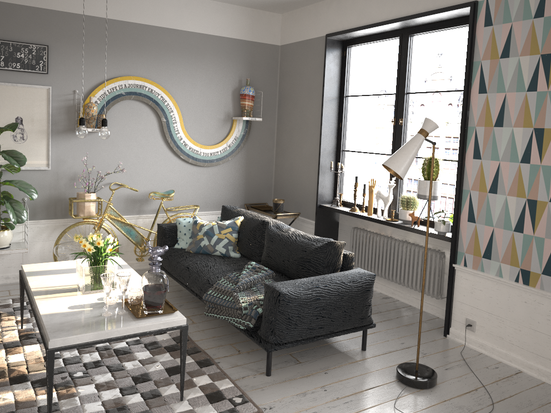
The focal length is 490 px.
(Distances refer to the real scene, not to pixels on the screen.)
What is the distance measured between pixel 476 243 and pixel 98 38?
399cm

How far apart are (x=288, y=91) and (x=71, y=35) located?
2440mm

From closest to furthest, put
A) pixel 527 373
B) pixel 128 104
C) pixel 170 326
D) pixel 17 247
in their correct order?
pixel 170 326, pixel 527 373, pixel 17 247, pixel 128 104

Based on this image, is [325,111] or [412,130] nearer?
[325,111]

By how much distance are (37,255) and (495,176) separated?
4.20 metres

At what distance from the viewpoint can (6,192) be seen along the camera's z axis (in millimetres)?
4525

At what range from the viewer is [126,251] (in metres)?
5.33

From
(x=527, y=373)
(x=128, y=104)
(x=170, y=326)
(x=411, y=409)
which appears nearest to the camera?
(x=170, y=326)

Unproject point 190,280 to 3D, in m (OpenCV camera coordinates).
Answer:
(-0.71, 0.61, 4.13)

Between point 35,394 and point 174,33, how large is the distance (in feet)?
12.4

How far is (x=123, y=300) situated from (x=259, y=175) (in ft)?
11.3

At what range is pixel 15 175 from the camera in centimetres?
464

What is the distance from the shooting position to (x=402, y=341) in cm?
390

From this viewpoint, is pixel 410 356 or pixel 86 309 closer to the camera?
pixel 86 309

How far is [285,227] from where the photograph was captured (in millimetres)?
4210

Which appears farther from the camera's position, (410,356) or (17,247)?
(17,247)

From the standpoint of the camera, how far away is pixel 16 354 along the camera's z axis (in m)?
3.31

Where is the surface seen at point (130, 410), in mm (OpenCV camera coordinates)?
(-792, 1113, 2765)

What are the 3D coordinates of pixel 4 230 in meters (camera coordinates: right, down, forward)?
(-2.43, 0.21, 4.42)

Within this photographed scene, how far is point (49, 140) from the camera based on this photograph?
4.72 m

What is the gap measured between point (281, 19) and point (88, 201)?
10.3 feet

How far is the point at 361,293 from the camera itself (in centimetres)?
348

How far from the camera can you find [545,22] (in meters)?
3.21
